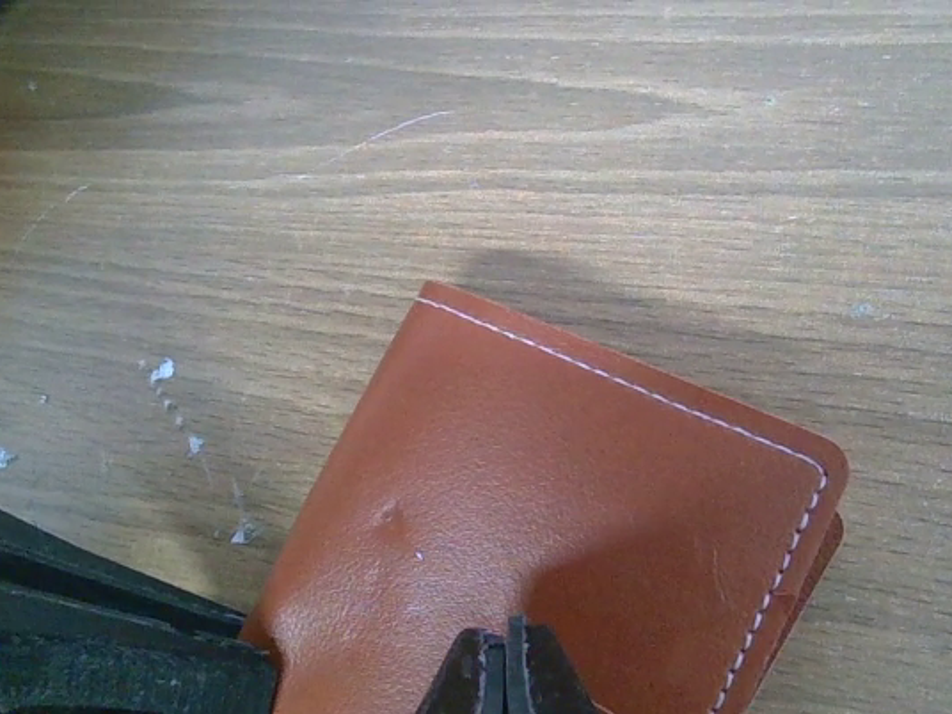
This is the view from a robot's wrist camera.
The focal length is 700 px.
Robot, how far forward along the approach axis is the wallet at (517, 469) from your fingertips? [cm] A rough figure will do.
2 centimetres
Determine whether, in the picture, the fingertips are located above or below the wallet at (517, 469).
below
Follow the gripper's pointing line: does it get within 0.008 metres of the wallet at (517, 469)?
no
